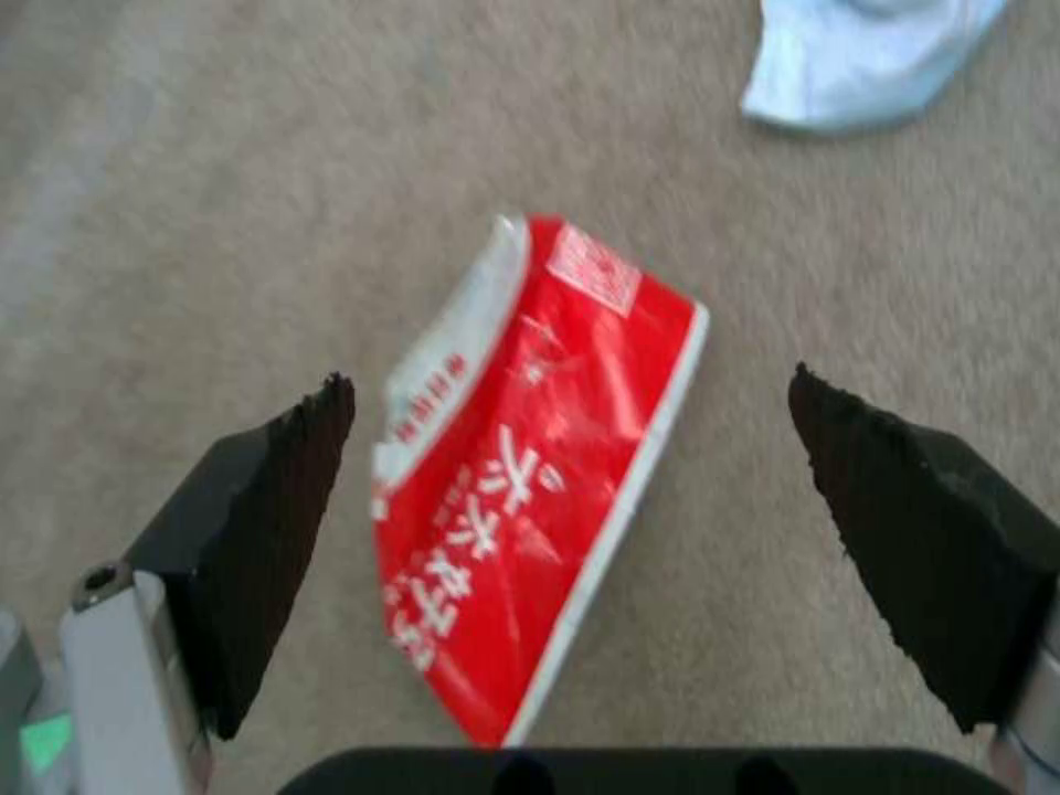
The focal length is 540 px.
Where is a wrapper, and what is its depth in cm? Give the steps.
Pixel: (531, 474)
Edge pixels: (386, 419), (625, 532)
Span in pixels = √((625 - 386)² + (532 - 419)²) = 264 px
Real span ≈ 9.4 cm
Depth = focal length × real span / span in pixels = 540 × 9.4 / 264 = 19.2 cm
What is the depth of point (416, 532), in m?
0.199
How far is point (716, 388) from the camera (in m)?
0.233
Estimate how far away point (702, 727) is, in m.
0.194
